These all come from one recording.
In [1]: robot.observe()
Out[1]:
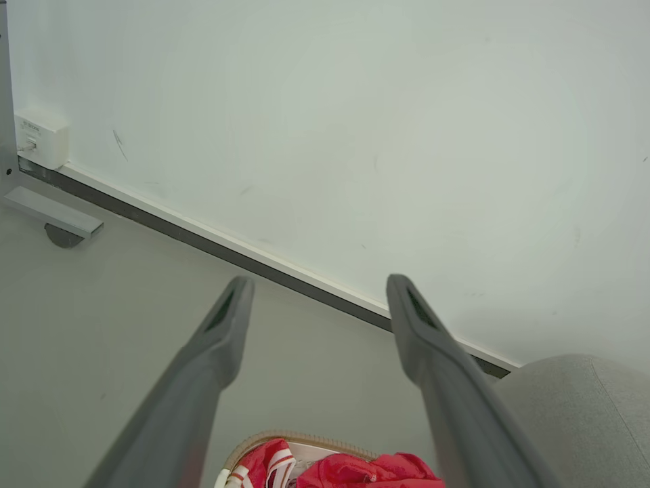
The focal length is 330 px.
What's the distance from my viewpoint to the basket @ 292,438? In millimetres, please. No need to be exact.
approx. 403 mm

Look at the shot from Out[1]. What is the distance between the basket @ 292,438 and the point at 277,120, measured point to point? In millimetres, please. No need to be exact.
approx. 514 mm

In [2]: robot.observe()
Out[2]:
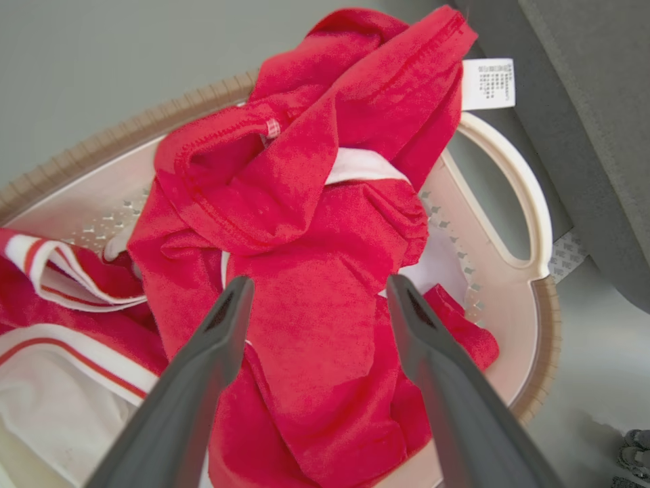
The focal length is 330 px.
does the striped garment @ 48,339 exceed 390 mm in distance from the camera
no

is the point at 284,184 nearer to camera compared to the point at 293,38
yes

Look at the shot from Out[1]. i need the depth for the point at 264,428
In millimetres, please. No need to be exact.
approx. 545 mm

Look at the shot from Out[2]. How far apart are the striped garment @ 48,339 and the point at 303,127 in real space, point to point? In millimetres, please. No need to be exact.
approx. 174 mm

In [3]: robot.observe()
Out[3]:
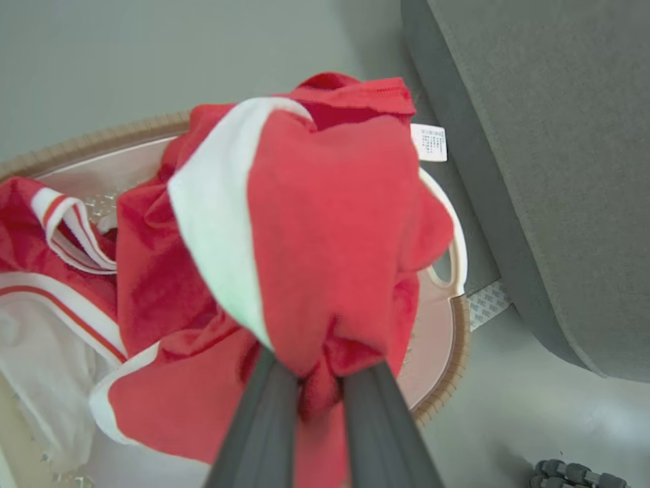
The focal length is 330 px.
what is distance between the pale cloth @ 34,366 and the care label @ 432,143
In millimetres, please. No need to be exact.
approx. 299 mm

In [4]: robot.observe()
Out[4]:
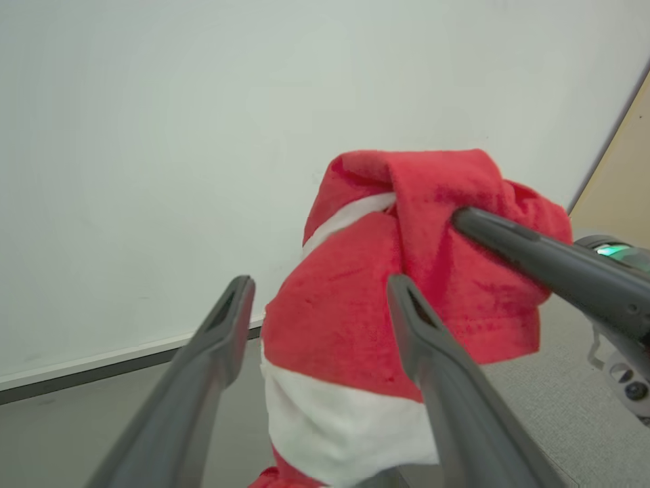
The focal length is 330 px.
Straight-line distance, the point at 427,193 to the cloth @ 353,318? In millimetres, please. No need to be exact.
approx. 60 mm

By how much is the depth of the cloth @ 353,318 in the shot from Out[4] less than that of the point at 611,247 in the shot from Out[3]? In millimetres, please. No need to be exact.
152 mm

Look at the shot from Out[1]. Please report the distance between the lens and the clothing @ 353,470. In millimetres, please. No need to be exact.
approx. 414 mm

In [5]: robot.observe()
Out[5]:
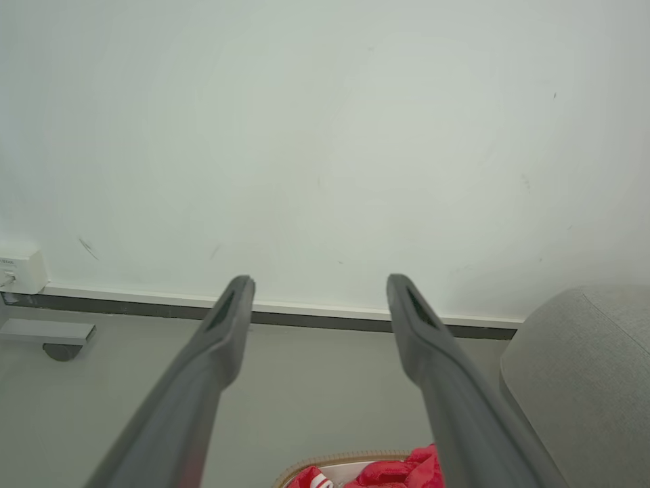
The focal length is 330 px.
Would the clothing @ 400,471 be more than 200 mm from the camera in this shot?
yes

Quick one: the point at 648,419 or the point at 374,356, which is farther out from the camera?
the point at 374,356

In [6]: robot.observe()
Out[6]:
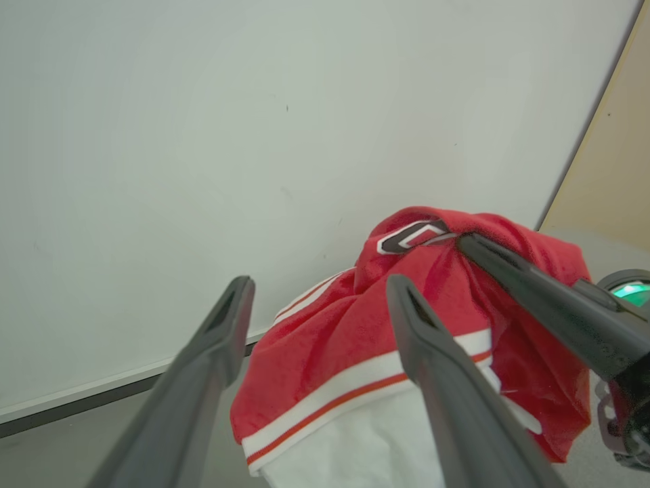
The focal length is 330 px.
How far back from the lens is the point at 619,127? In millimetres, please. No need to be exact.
approx. 1116 mm

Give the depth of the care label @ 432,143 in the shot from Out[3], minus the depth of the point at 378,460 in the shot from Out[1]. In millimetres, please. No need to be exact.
-188 mm

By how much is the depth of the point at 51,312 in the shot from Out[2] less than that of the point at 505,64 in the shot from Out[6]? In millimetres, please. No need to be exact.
779 mm

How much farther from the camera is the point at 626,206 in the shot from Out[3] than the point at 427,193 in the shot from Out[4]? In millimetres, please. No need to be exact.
133 mm

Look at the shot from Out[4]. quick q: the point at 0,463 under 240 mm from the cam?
no

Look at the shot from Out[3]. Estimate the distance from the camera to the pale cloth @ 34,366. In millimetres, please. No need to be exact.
approx. 186 mm

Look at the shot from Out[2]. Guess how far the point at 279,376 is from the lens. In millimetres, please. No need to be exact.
approx. 165 mm

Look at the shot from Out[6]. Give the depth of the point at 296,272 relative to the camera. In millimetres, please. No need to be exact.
approx. 824 mm

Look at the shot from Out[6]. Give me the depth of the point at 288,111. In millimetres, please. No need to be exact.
approx. 629 mm

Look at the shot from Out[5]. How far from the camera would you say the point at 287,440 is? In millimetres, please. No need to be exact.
approx. 578 mm

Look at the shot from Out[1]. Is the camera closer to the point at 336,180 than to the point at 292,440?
no

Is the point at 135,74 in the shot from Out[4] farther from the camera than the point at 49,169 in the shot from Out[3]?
yes

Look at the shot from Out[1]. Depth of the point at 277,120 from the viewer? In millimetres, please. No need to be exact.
approx. 606 mm

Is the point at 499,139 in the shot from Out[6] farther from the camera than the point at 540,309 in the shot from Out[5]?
yes

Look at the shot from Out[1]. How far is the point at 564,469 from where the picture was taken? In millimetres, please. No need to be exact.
approx. 456 mm

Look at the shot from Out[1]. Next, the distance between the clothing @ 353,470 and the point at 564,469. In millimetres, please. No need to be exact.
approx. 311 mm

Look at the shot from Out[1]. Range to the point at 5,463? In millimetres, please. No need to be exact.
approx. 361 mm

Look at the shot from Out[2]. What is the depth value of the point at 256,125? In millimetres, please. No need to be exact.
approx. 153 mm

